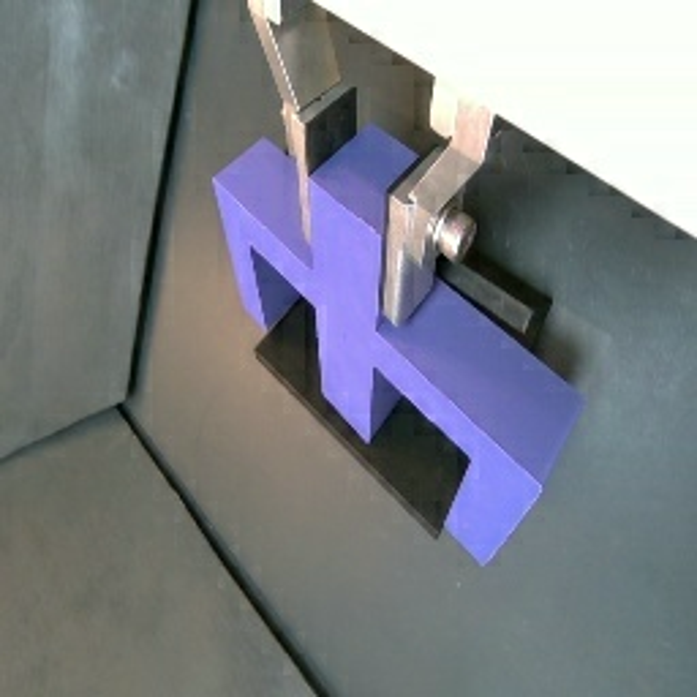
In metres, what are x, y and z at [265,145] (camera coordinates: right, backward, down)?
(-0.034, -0.194, -0.069)

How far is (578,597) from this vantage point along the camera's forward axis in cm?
18.9

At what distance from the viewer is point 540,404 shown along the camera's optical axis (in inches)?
5.26

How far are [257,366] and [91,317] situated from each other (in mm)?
156

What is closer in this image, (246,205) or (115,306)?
(246,205)

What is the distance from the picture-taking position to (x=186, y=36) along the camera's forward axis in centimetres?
29.2

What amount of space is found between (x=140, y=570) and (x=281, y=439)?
0.484 ft

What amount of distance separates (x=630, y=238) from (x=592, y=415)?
0.06m

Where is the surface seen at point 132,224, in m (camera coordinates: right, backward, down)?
(-0.158, -0.320, -0.070)

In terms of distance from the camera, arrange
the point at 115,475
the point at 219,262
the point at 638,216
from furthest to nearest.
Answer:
the point at 115,475 > the point at 219,262 > the point at 638,216

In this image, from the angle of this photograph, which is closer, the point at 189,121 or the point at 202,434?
the point at 189,121

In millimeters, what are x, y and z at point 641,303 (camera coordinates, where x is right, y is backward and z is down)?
(118, -166, -13)

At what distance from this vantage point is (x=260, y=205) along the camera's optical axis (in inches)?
6.99

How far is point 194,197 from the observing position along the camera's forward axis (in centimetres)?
30.5

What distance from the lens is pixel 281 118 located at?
0.836ft

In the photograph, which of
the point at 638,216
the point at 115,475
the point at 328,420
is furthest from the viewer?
the point at 115,475

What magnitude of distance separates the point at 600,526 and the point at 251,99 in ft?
0.84

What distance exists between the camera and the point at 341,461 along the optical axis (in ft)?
0.84

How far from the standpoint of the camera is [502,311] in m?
0.15

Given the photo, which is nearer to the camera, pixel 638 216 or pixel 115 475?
pixel 638 216

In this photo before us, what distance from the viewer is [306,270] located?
0.16 metres

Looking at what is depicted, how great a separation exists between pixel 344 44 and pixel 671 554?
0.23 metres

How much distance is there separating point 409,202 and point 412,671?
21.5 centimetres
